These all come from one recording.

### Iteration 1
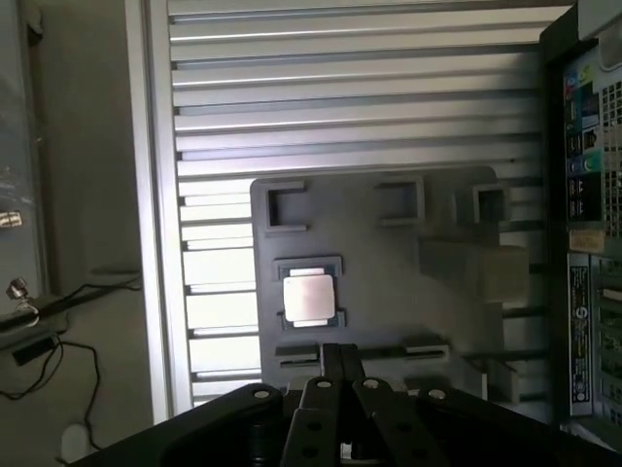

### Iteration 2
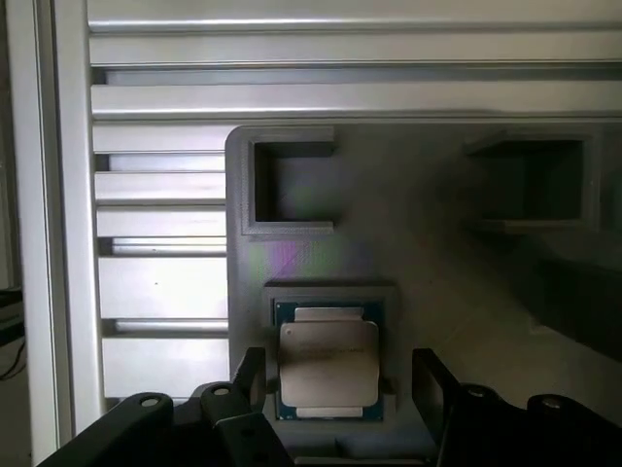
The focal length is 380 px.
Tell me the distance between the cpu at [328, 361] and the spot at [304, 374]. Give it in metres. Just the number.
0.011
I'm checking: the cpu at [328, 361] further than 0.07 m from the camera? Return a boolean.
True
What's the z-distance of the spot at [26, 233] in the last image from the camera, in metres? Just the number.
0.178
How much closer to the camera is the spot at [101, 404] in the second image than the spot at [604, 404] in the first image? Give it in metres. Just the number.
0.128
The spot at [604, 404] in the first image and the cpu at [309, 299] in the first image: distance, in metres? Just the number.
0.260
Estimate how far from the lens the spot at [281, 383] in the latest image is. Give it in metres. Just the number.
0.161
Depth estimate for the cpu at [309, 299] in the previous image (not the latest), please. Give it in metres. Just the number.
0.316
